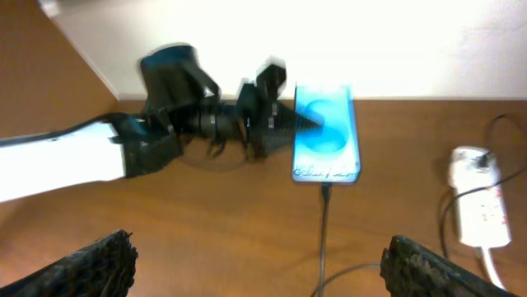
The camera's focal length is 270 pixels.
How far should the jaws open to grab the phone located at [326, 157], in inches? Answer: About 3.0 in.
